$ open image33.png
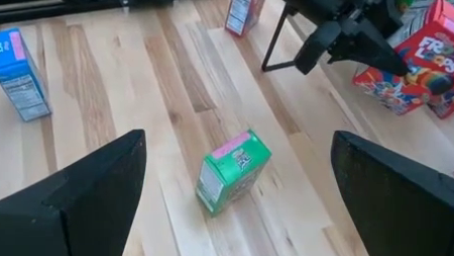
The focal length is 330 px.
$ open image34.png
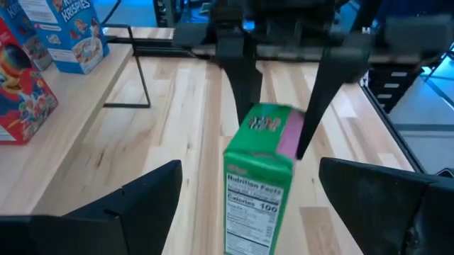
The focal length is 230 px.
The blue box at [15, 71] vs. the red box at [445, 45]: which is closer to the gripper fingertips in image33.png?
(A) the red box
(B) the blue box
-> A
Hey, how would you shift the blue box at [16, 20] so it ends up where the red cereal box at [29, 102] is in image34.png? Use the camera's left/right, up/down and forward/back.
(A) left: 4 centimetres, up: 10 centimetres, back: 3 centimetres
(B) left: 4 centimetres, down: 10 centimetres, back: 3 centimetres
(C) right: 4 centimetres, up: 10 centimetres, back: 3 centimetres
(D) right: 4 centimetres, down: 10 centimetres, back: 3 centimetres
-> D
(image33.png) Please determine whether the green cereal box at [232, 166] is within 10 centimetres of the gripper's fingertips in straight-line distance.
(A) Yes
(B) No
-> B
